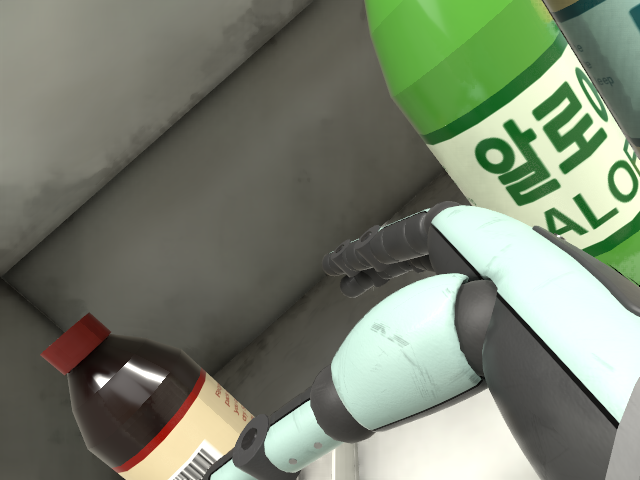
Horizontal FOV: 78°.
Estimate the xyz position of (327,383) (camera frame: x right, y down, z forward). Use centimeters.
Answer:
(0.2, 3.4, 9.3)

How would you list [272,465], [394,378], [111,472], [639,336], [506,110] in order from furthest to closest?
[111,472], [506,110], [272,465], [394,378], [639,336]

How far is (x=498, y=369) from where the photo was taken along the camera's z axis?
64 millimetres

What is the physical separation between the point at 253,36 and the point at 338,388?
441 millimetres

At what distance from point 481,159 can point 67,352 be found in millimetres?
224

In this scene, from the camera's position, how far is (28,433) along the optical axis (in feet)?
1.24

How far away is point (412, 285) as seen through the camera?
0.08 m

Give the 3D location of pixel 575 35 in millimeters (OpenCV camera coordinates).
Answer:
(124, -99, 191)

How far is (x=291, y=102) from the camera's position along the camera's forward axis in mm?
513

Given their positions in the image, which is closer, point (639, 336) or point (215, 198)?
point (639, 336)

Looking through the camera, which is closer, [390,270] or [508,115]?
[508,115]

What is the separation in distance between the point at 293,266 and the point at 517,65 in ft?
1.41

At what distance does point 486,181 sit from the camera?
171 millimetres

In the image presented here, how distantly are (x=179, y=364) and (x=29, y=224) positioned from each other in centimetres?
29.8

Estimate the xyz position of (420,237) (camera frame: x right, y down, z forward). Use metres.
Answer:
(0.032, -0.001, 0.124)

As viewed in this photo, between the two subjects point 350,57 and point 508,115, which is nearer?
point 508,115

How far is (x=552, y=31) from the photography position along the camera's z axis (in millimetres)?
151

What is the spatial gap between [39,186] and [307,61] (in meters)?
0.34

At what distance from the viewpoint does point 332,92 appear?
519 mm

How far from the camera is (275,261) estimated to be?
1.782 feet

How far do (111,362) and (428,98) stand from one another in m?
0.20

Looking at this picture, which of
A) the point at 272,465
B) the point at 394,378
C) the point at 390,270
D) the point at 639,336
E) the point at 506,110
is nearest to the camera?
the point at 639,336

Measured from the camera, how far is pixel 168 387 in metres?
0.21
